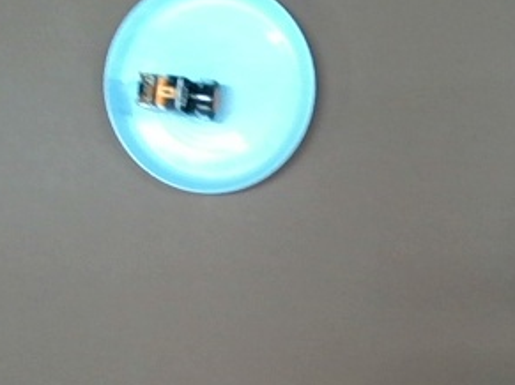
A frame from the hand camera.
the blue plate seen at (204, 27) how wide
Spell it out.
seven inches

